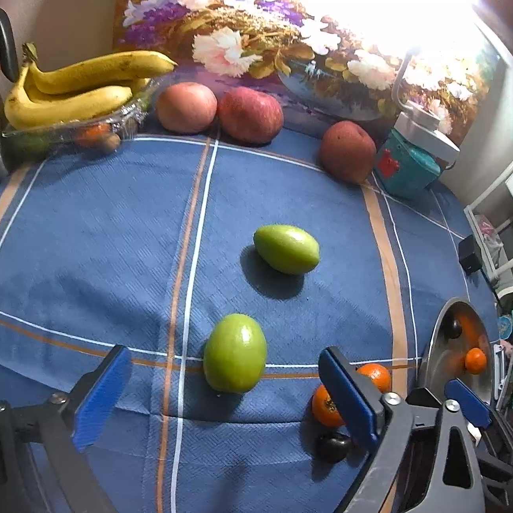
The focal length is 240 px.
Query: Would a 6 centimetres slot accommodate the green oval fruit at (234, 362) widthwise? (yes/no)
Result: Yes.
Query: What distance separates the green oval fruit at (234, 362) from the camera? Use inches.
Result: About 5 inches.
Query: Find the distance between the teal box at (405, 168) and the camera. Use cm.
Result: About 24 centimetres.
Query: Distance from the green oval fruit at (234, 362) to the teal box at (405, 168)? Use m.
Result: About 0.33 metres.
